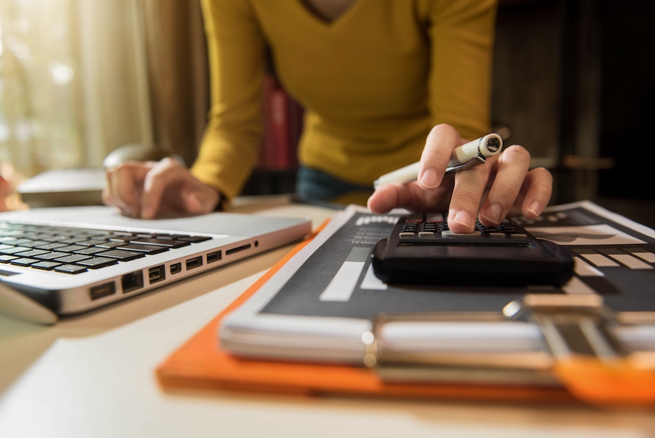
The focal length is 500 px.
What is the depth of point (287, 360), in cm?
14.5
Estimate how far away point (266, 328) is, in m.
0.15
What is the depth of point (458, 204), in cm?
23.0
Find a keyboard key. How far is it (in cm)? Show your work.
Location: (161, 242)
Opposite edges: (130, 240), (190, 244)
Size in the image = sqrt((190 - 130)**2 + (244 - 240)**2) = 60 px
Physical size ~ 2.9 cm
Distance = focal length * physical size / size in the image = 500 * 2.9 / 60 = 24.2 cm
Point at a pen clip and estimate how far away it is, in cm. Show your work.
Location: (466, 164)
Opposite edges: (445, 172), (485, 158)
Size in the image = sqrt((485 - 445)**2 + (172 - 158)**2) = 42 px
Physical size ~ 2.0 cm
Distance = focal length * physical size / size in the image = 500 * 2.0 / 42 = 23.8 cm
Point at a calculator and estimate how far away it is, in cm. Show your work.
Location: (467, 254)
Opposite edges: (373, 250), (571, 262)
Size in the image = sqrt((571 - 373)**2 + (262 - 250)**2) = 198 px
Physical size ~ 7.2 cm
Distance = focal length * physical size / size in the image = 500 * 7.2 / 198 = 18.2 cm
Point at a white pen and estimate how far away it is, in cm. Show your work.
Location: (456, 160)
Opposite edges: (374, 185), (501, 143)
Size in the image = sqrt((501 - 374)**2 + (185 - 143)**2) = 134 px
Physical size ~ 6.3 cm
Distance = focal length * physical size / size in the image = 500 * 6.3 / 134 = 23.5 cm
